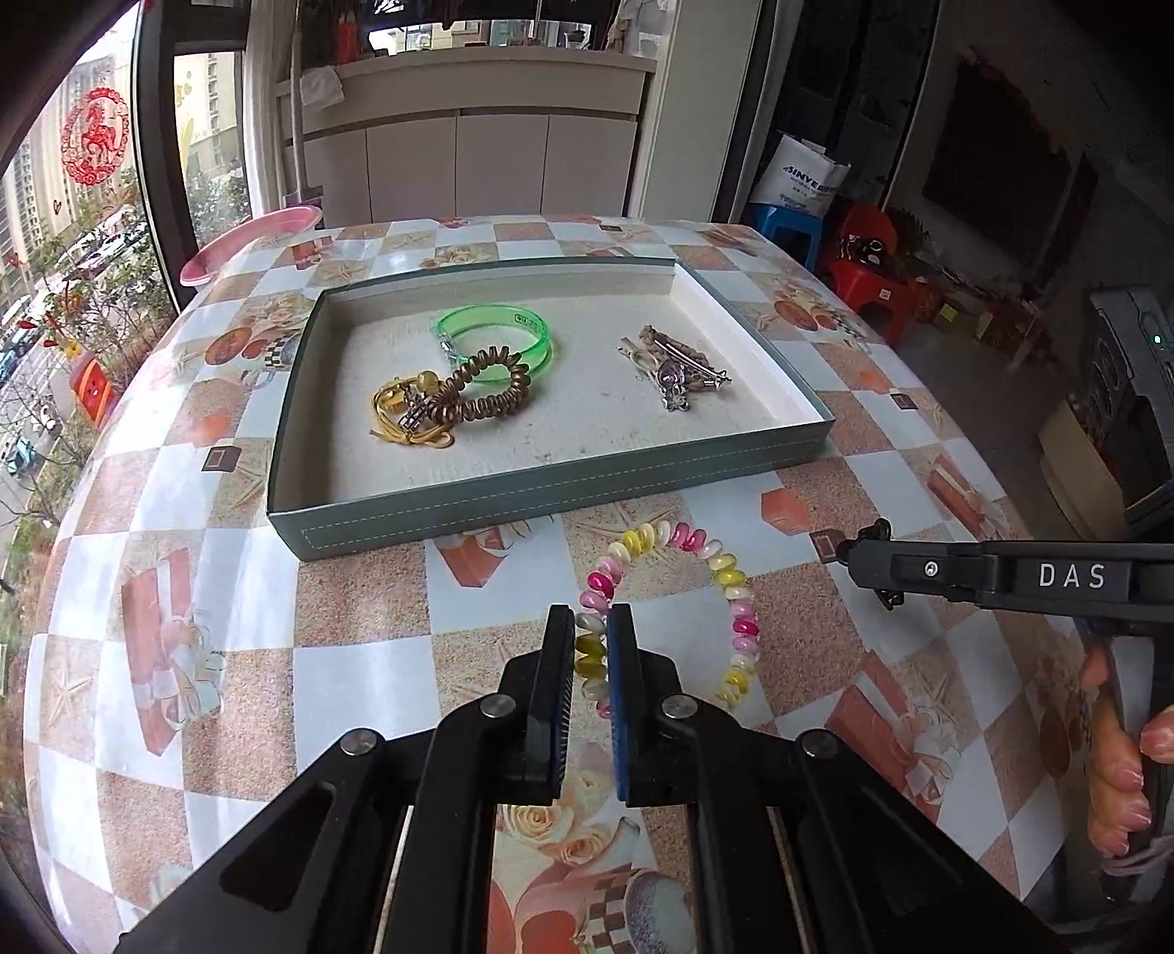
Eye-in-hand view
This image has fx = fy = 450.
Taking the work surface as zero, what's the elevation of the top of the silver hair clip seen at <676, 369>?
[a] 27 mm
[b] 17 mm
b
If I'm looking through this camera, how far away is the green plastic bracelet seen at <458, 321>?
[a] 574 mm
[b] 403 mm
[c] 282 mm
c
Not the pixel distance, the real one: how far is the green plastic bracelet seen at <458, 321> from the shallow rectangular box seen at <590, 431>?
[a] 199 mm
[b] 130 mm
b
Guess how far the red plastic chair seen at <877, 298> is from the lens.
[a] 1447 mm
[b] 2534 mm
a
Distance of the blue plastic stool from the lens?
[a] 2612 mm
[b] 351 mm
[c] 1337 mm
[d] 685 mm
c
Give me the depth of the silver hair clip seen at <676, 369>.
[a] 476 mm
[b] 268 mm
b
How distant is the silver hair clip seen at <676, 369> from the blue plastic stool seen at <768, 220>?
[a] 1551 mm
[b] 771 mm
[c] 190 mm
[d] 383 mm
a
